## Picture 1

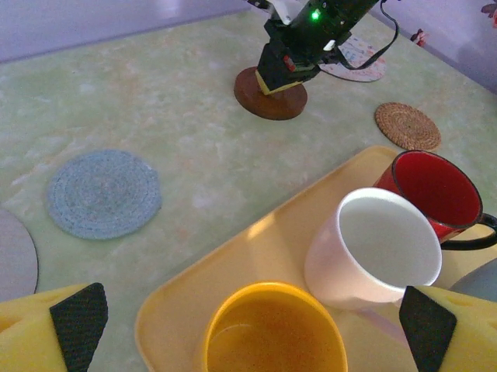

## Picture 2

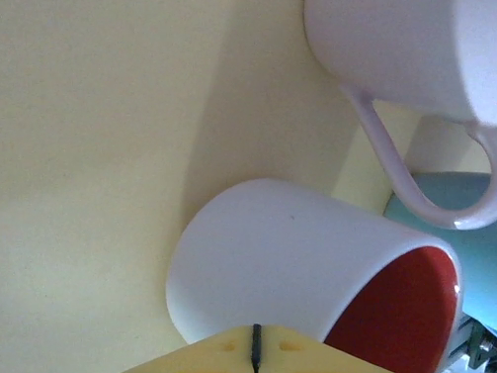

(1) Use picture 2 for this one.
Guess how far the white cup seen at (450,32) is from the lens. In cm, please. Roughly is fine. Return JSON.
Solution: {"estimate_cm": 10}
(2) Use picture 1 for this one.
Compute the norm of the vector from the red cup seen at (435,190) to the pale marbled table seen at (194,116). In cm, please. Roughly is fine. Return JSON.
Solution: {"estimate_cm": 30}
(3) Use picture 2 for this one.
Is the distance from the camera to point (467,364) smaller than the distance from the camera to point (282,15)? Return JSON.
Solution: {"estimate": false}
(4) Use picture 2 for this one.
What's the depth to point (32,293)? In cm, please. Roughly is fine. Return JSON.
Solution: {"estimate_cm": 13}
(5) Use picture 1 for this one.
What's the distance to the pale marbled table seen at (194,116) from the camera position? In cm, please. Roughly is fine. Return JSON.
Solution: {"estimate_cm": 40}
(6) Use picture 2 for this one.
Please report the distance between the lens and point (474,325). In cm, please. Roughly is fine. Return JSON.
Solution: {"estimate_cm": 39}
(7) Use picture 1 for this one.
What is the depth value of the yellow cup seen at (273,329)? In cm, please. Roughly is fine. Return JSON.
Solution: {"estimate_cm": 24}
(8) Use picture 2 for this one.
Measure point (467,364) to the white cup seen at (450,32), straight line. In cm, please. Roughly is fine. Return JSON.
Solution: {"estimate_cm": 42}
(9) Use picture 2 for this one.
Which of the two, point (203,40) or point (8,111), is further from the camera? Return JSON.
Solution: {"estimate": "point (203,40)"}
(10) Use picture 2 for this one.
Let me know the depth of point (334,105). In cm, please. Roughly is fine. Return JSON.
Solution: {"estimate_cm": 19}
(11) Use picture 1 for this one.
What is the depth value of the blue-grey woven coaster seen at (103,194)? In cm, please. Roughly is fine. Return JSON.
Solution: {"estimate_cm": 30}
